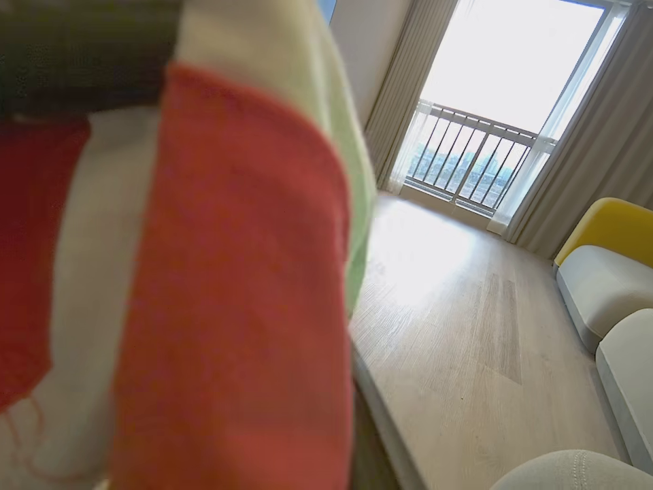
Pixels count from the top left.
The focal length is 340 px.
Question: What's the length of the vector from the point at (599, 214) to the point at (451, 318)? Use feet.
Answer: Around 5.5 feet.

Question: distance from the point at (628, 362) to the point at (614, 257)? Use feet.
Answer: Roughly 3.5 feet in a straight line.

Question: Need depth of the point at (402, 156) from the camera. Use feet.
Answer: Approximately 11.7 feet.

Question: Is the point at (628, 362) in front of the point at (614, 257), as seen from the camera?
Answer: Yes

